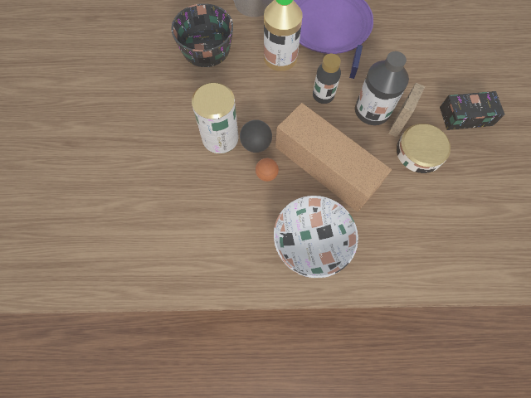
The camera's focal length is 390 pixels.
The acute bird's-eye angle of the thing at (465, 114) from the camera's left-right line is 6°.
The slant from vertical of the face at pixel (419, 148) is 90°.
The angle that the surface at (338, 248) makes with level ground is 36°.
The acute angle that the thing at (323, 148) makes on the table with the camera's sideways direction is 42°.
